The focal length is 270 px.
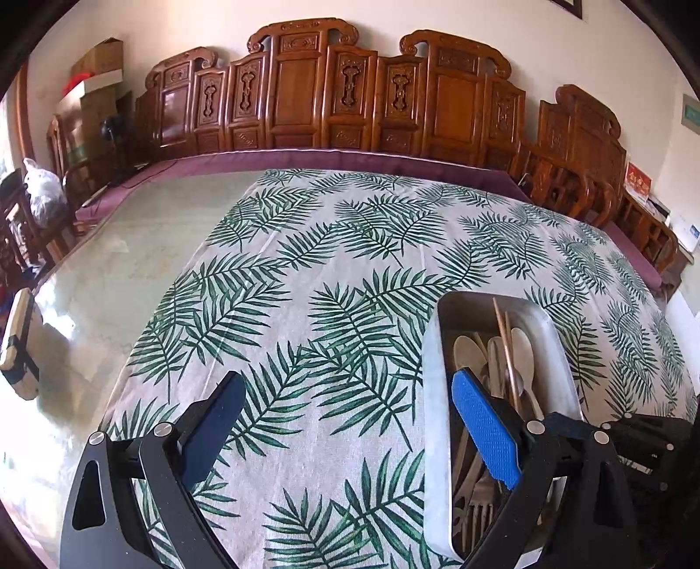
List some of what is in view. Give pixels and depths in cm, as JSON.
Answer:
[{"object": "table", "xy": [131, 272], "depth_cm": 29.8}]

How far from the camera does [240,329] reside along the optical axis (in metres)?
0.244

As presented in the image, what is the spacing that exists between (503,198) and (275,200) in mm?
490

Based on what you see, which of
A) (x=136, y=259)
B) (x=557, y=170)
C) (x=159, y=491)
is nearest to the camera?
(x=159, y=491)

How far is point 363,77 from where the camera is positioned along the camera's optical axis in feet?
2.835

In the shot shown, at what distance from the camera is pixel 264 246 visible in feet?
1.108

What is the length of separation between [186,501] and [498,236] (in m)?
0.475

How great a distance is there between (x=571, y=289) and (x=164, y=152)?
176.4 cm

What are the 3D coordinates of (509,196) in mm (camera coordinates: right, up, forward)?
(587, 373, 810)

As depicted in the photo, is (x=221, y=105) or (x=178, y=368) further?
(x=221, y=105)

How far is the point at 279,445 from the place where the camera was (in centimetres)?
17.3

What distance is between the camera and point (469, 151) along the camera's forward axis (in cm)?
98.3

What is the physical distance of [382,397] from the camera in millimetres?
206

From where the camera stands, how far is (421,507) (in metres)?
0.143

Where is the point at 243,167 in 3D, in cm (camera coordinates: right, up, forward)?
(-39.9, 49.1, 87.0)

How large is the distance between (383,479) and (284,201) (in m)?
0.421

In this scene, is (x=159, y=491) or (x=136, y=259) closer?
(x=159, y=491)

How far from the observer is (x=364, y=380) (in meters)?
0.217
